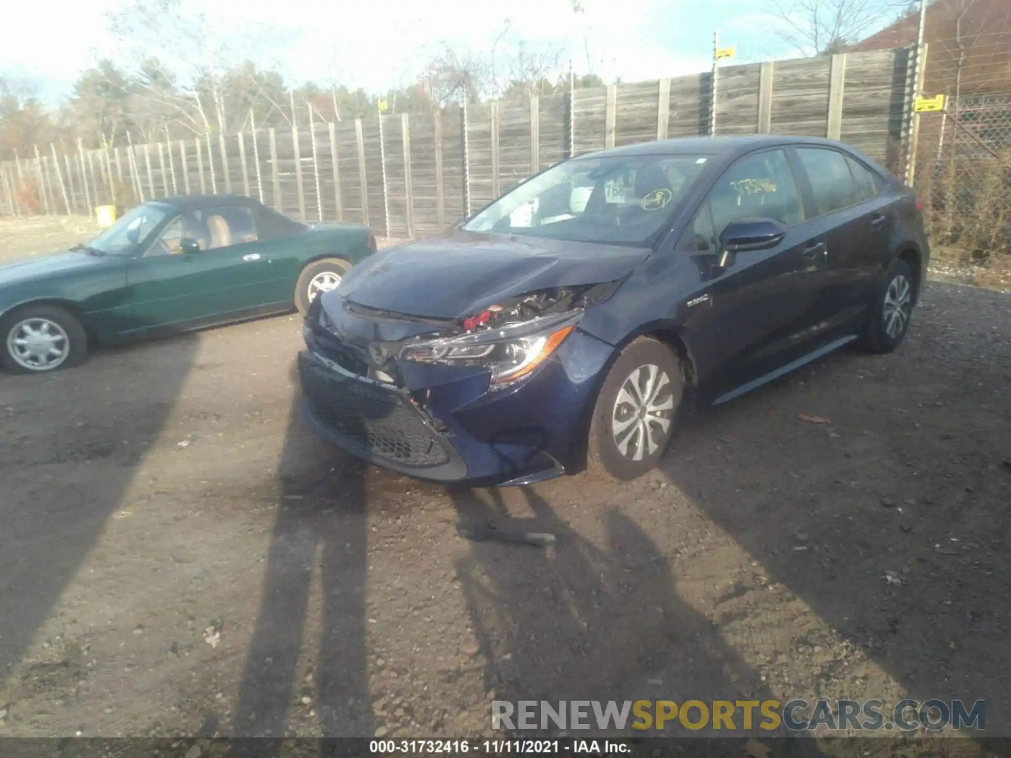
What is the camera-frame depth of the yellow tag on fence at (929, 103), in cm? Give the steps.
Edges: (913, 104), (946, 102)
Physical size parallel to the image plane ≈ 39.2 cm
Apparent size = √((946 − 913)² + (104 − 102)²) = 33 px
Focal length ≈ 770 px
Depth = focal length × physical size / apparent size = 770 × 39.2 / 33 = 914.7 cm
